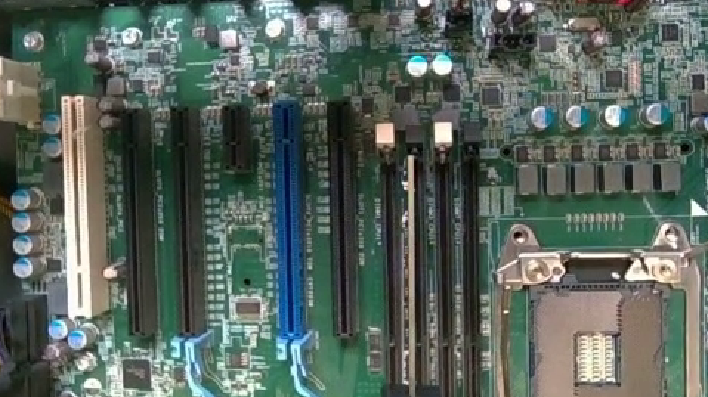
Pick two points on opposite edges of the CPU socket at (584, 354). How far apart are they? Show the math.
True size: about 7.8 cm
Endpoints: (497, 355), (704, 353)
Apparent size = sqrt((704 - 497)^2 + (355 - 353)^2) = 207 px
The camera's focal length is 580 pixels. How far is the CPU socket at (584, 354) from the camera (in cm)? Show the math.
Distance = focal length * true size / apparent size = 580 * 7.8 / 207 = 21.9 cm
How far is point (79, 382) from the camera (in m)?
0.239
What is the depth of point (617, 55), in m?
0.219
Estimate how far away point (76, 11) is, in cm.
23.6
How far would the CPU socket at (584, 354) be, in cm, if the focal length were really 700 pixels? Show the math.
Distance = focal length * true size / apparent size = 700 * 7.8 / 207 = 26.4 cm
